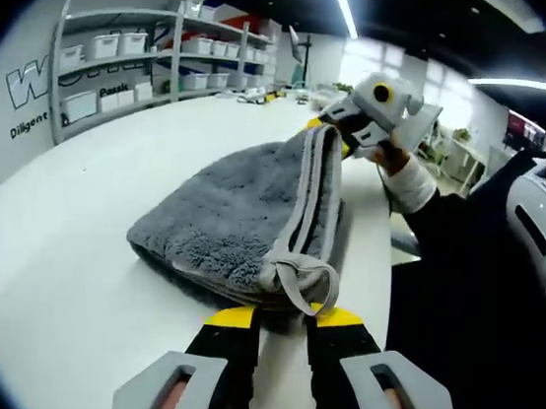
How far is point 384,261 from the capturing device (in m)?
0.213

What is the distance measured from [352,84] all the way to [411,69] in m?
1.931

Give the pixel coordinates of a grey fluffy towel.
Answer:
(227,214)

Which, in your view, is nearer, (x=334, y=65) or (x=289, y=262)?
(x=289, y=262)

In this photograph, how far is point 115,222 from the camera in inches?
8.60

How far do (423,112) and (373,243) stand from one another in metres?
1.097

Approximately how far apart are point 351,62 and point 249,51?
3.326 metres

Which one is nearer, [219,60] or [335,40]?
[219,60]

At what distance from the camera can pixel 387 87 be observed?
19.8 centimetres

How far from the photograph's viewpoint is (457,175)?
11.595 ft

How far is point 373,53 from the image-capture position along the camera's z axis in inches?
169.65

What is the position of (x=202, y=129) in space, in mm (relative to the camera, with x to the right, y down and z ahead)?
(-212, -226, 579)

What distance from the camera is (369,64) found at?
453.2 cm

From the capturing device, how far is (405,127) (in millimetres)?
1023

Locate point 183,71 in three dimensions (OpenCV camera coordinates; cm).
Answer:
(-154.6, -230.3, 284.2)

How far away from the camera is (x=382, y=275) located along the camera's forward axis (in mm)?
196

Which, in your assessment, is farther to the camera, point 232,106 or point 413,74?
point 413,74

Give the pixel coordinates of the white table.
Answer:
(69, 243)

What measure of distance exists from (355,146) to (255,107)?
0.889 meters
